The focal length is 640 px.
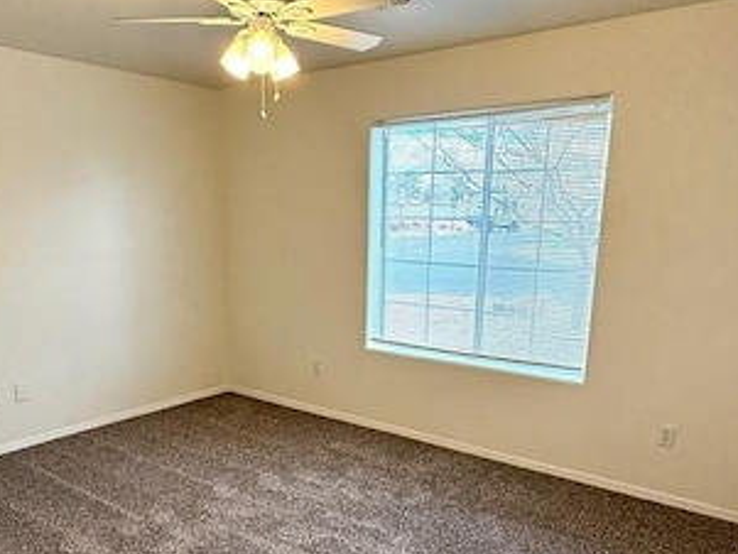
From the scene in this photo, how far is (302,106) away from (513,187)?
5.05ft

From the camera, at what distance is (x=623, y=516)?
302 centimetres

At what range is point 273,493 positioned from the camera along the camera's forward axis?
10.4 feet

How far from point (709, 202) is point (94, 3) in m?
2.82

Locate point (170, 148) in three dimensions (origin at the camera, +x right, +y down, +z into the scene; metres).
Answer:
(-1.38, -0.85, 4.52)

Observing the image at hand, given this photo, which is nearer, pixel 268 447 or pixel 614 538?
pixel 614 538

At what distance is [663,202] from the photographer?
3133 mm

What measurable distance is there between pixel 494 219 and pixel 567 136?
1.87ft

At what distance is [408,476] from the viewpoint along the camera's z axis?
11.3 feet

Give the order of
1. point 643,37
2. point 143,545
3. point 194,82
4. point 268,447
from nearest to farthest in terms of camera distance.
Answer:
point 143,545
point 643,37
point 268,447
point 194,82

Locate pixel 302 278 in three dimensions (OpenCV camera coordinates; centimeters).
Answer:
(-47, 4, 451)

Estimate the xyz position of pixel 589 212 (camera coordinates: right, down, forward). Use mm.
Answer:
(1104, -294, 3391)

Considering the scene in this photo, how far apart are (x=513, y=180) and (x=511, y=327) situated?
2.65 ft

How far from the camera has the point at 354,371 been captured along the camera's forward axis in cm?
431

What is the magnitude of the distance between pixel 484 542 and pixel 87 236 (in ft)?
9.87

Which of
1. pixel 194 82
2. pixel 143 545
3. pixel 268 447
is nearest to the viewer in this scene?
pixel 143 545

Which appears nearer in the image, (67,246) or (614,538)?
(614,538)

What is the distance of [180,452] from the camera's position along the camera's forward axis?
146 inches

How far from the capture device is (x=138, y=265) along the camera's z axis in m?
4.38

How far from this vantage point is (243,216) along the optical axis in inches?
188

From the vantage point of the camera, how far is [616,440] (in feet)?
10.9

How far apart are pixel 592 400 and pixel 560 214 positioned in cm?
99

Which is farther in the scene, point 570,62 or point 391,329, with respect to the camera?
point 391,329
